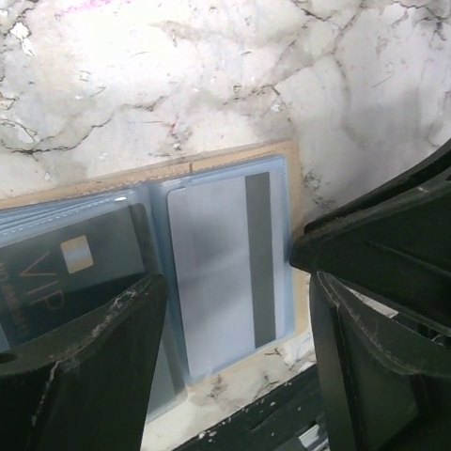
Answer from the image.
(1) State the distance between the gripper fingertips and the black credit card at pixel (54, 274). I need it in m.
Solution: 0.062 meters.
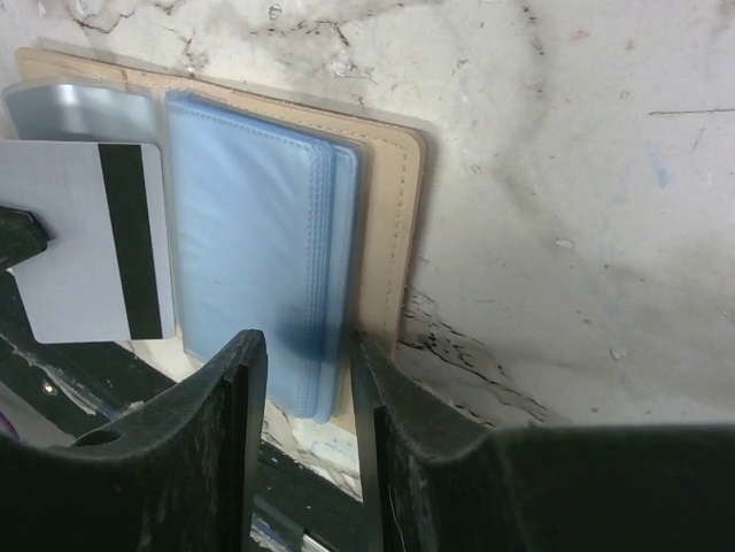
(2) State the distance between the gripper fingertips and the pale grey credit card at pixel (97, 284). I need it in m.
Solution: 0.086 meters.
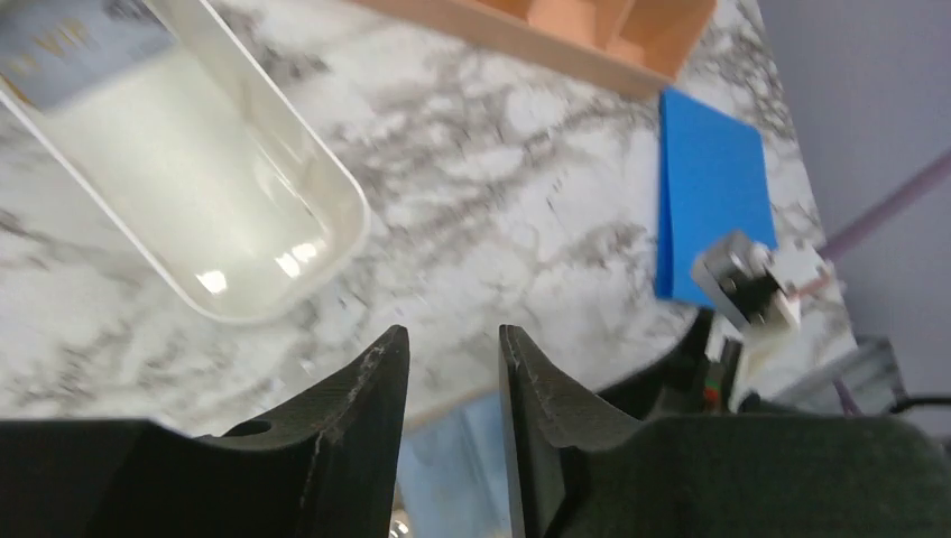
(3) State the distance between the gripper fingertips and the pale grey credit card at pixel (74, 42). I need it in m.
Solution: 0.304 meters.
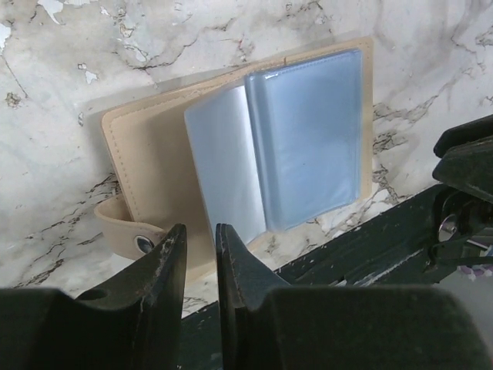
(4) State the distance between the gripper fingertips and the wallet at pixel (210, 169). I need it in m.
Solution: 0.032 meters.
